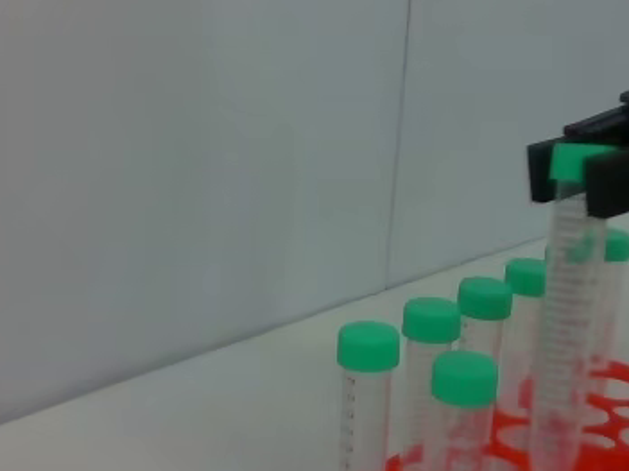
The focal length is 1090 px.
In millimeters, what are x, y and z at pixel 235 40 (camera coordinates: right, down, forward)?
(-42, -105, 586)

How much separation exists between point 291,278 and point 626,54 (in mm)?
397

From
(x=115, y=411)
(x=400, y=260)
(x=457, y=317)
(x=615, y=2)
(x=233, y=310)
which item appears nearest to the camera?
(x=457, y=317)

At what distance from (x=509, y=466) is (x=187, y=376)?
233 millimetres

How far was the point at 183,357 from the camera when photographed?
0.616 metres

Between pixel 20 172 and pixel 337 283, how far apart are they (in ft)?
0.823

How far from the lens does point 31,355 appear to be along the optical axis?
1.768 ft

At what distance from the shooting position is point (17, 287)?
0.523 metres

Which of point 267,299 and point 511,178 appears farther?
point 511,178

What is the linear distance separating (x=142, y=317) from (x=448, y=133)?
10.66 inches

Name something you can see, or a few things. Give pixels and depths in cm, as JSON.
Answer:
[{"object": "tube", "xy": [568, 346], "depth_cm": 36.8}]

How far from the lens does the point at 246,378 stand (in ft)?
1.950

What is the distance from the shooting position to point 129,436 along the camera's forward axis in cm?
52.3

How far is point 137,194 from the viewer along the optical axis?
563 millimetres

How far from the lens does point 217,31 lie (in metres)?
0.575

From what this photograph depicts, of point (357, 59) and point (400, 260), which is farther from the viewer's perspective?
point (400, 260)

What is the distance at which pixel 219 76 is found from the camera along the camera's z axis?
584 mm

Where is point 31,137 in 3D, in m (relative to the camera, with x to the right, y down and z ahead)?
(-0.132, -0.046, 0.509)
